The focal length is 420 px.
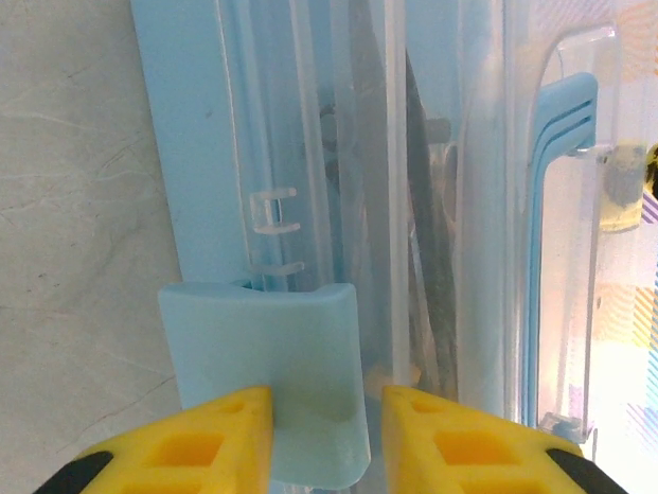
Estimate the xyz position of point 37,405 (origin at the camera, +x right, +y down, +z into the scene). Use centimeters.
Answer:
(-9.7, 5.3, 13.5)

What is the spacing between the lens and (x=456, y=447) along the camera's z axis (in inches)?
2.78

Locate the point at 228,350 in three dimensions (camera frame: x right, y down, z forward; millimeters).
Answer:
(-23, 24, 96)

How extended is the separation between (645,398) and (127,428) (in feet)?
2.256

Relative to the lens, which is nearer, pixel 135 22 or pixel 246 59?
pixel 246 59

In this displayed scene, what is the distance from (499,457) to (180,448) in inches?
2.10

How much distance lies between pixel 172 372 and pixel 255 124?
0.376ft

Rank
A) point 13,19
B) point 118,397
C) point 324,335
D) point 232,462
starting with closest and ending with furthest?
point 232,462 < point 324,335 < point 13,19 < point 118,397

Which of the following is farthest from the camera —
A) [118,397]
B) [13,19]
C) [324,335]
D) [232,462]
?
[118,397]

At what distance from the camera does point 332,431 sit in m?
0.091

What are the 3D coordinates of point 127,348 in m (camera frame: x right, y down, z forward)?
(-0.076, 0.038, 0.154)

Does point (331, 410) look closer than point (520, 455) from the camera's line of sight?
No

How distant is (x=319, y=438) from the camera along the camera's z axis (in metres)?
0.092

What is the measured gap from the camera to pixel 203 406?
0.078 metres

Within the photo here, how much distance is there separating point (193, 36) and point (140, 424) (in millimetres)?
141

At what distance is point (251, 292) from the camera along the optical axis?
9.5 centimetres

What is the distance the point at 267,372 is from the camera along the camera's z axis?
0.092m

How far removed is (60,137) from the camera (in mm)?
133

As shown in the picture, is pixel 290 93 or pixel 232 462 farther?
pixel 290 93

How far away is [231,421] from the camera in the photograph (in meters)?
0.072

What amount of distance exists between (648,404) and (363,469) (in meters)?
0.676

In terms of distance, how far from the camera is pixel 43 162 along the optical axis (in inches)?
5.14
